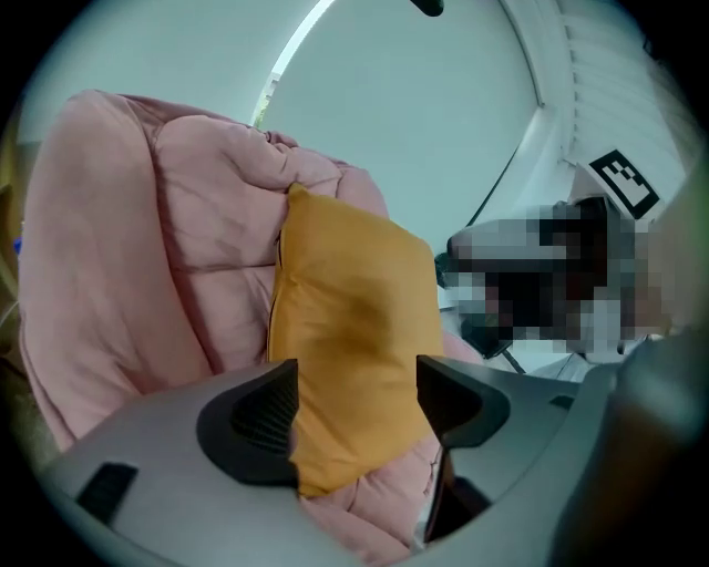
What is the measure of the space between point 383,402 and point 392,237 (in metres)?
0.245

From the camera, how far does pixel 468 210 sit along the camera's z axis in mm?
1170

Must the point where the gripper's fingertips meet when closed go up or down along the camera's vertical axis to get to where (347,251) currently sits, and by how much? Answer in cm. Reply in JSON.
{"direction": "up", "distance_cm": 9.2}

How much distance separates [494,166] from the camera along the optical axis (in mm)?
936

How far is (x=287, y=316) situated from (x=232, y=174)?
206mm

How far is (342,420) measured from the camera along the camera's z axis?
16.6 cm

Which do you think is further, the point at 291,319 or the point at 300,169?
the point at 300,169

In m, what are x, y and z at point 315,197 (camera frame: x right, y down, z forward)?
(-0.061, -0.124, 0.233)

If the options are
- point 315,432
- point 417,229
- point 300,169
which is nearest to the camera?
point 315,432

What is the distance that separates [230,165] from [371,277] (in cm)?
24.6

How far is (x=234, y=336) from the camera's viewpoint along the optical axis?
0.639 ft

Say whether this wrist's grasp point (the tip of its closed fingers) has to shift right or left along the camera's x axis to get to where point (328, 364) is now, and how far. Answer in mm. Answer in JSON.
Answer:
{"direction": "left", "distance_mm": 41}

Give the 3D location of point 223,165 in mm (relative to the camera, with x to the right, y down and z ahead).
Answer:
(-169, -146, 154)

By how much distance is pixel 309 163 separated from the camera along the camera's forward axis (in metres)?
0.281

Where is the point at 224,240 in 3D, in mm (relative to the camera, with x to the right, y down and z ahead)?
(-177, -53, 188)

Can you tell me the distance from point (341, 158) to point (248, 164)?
0.477 meters

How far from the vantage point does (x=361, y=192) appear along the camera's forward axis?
40.3 cm

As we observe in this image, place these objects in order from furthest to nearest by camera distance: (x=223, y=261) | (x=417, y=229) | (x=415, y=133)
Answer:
(x=417, y=229), (x=415, y=133), (x=223, y=261)

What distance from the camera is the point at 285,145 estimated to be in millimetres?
241

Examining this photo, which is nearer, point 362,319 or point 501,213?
point 362,319

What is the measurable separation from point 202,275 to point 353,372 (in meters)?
0.231

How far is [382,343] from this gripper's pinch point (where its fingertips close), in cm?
10.8

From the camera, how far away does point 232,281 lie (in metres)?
0.213

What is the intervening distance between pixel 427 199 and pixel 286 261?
960mm

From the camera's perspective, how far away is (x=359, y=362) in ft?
0.648

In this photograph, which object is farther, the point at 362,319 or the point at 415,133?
the point at 415,133

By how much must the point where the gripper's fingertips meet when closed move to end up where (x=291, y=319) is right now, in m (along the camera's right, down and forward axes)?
(-0.087, -0.004, 0.086)
